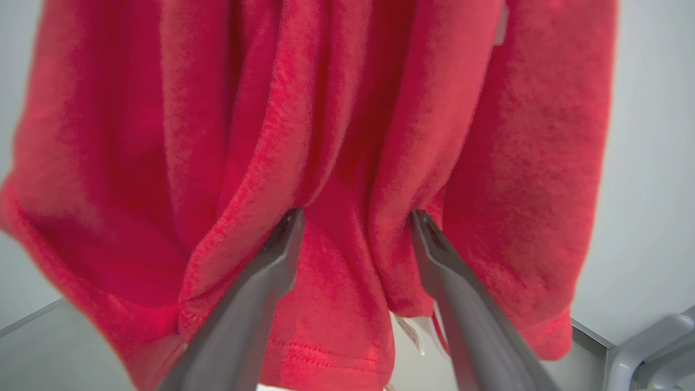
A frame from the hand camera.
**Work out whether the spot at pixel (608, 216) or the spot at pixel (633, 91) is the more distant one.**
spot at pixel (608, 216)

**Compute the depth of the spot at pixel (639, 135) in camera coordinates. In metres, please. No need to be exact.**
0.40

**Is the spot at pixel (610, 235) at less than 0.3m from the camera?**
no

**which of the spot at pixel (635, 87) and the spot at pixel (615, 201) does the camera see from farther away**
spot at pixel (615, 201)

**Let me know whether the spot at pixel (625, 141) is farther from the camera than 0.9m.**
no

